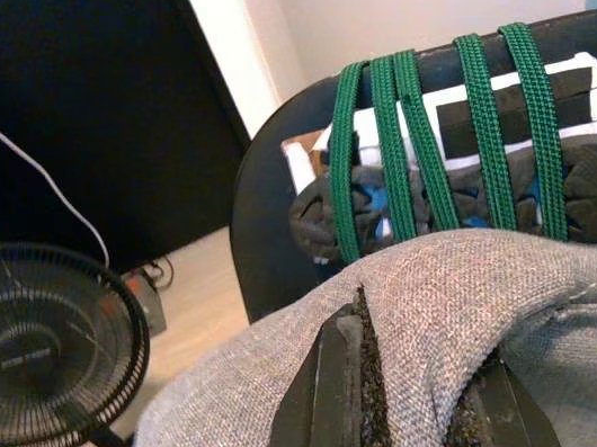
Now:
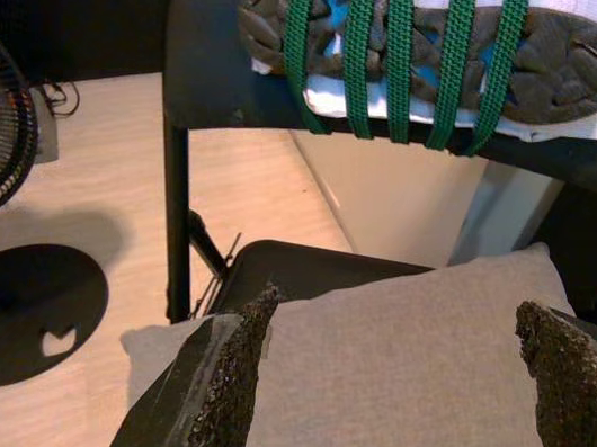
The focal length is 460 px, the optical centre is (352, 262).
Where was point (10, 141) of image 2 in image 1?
[129, 343]
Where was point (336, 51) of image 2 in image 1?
[385, 232]
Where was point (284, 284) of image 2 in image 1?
hidden
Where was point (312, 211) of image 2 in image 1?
hidden
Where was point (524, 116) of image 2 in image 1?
[594, 237]
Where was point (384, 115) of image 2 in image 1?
hidden
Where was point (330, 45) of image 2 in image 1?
[379, 228]
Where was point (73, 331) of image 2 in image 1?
out of view
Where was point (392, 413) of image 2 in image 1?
out of view
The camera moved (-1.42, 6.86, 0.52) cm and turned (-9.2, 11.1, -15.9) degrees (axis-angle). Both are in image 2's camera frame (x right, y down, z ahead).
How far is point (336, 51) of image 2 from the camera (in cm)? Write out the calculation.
In image 1: (385, 232)
Lens distortion: small
With the camera's turn undone = (385, 232) rotated by (9.2, -11.1, 15.9) degrees = (314, 155)
Shift in y = 155 - 51 = 104 px
Pixels from centre = 155 - 262 = -107 px
Depth = (focal length * move down - pixels from centre * move ahead) / shift = (460 * 6.86 - (-107) * 0.52) / 104 = (3155.6 - (-55.64)) / 104 = 3211.24 / 104 = 30.9 cm
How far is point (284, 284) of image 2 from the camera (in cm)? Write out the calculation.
In image 1: hidden, so can't triangulate
Depth by eye ~ 52.6 cm
